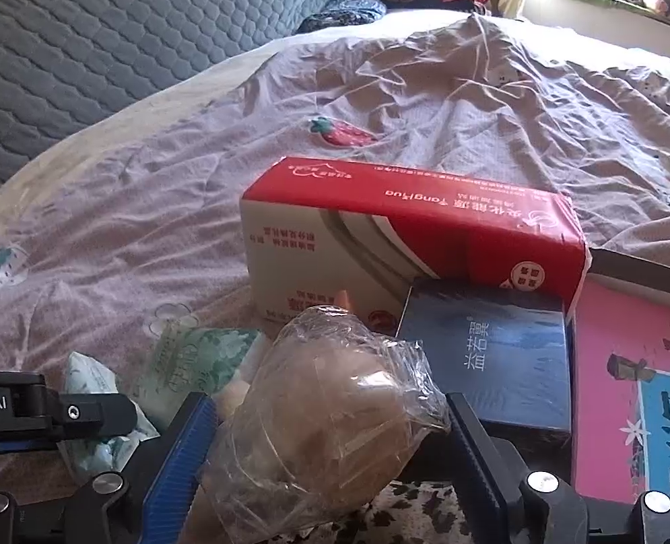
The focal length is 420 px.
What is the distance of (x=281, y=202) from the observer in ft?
0.681

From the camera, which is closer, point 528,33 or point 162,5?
point 162,5

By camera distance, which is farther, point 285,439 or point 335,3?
point 335,3

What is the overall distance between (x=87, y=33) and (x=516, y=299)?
2.441 feet

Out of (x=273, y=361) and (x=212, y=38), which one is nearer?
(x=273, y=361)

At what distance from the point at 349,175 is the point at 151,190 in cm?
24.0

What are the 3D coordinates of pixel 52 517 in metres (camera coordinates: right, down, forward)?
(-0.058, 0.050, 0.060)

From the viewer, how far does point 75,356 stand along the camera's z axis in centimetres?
17.0

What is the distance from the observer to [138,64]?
0.649m

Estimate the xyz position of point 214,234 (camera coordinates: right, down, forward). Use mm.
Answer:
(-95, -30, 319)

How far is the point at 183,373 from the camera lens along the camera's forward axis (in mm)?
181

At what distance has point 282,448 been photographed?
0.092m

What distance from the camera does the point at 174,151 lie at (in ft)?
1.440

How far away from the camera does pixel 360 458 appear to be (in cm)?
9.0

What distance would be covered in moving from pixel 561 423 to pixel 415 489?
5.7cm

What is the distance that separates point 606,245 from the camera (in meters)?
0.272

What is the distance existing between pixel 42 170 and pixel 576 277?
58.9cm
